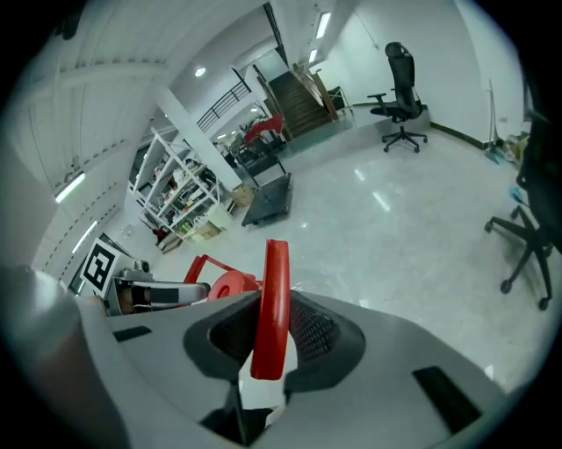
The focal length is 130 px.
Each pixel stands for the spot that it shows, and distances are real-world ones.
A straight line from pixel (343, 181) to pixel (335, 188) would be 14 centimeters long.
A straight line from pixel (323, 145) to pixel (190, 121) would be 223 centimeters long.
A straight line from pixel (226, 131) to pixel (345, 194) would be 926 centimeters long.
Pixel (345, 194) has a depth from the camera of 119 centimeters.
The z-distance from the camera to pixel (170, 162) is 165 centimeters.
